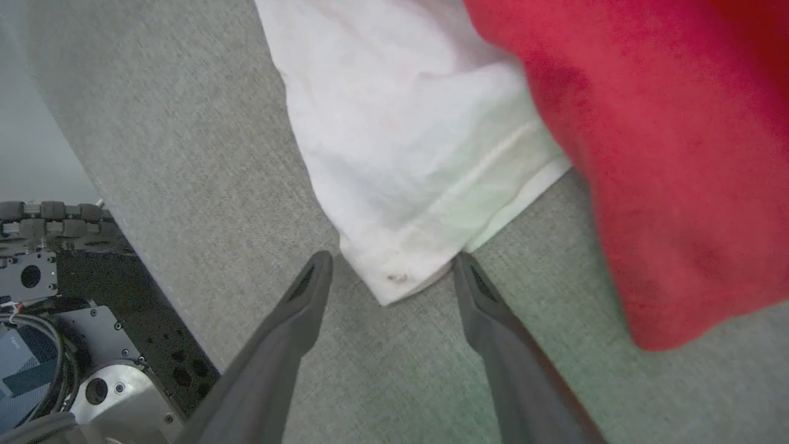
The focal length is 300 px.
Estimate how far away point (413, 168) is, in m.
0.105
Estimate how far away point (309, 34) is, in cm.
11.5
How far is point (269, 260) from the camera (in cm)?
12.0
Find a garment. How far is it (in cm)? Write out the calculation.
Pixel: (431, 152)
Edges: (304, 162), (512, 57)
Size in pixels = √((512 − 304)² + (162 − 57)²) = 233 px
True size ≈ 8.3 cm
Distance from the camera = focal length × true size / size in pixels = 300 × 8.3 / 233 = 10.7 cm
